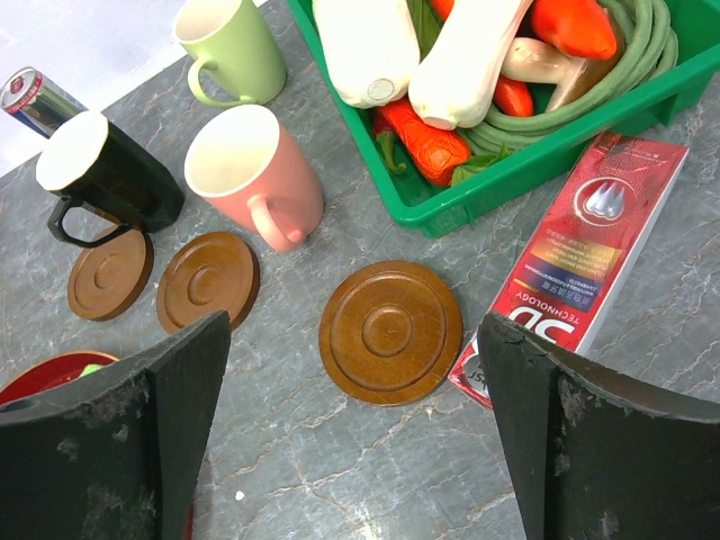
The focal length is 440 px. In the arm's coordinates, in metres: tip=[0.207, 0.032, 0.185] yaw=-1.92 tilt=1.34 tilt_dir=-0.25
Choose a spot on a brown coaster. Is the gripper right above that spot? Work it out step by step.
Brown coaster: pixel (390, 325)
Spot straight below the gripper: (452, 398)
Gap right in the picture ≈ -0.039 m
Gap up in the picture ≈ 0.054 m
Picture right, in the arm's axes = (cos(yaw), sin(yaw)) = (cos(-1.92), sin(-1.92)) = (-0.342, -0.940)
Picture up, in the arm's axes = (-sin(yaw), cos(yaw)) = (0.940, -0.342)
Move = gap right · picture right + gap up · picture up = -0.039 · (-0.342, -0.940) + 0.054 · (0.940, -0.342) = (0.064, 0.018) m
Goal = tip + move = (0.207, 0.032) + (0.064, 0.018) = (0.271, 0.050) m
Length of the move = √(0.064² + 0.018²) = 0.066 m
Lined up (within 0.02 m)? 0.066 ≥ 0.02, so no
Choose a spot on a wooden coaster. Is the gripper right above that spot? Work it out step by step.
Wooden coaster: pixel (110, 272)
Spot straight below the gripper: (452, 398)
Gap right in the picture ≈ -0.348 m
Gap up in the picture ≈ 0.151 m
Picture right, in the arm's axes = (cos(yaw), sin(yaw)) = (cos(-1.92), sin(-1.92)) = (-0.342, -0.940)
Picture up, in the arm's axes = (-sin(yaw), cos(yaw)) = (0.940, -0.342)
Move = gap right · picture right + gap up · picture up = -0.348 · (-0.342, -0.940) + 0.151 · (0.940, -0.342) = (0.261, 0.275) m
Goal = tip + move = (0.207, 0.032) + (0.261, 0.275) = (0.468, 0.307) m
Length of the move = √(0.261² + 0.275²) = 0.379 m
Lined up (within 0.02 m)? 0.379 ≥ 0.02, so no
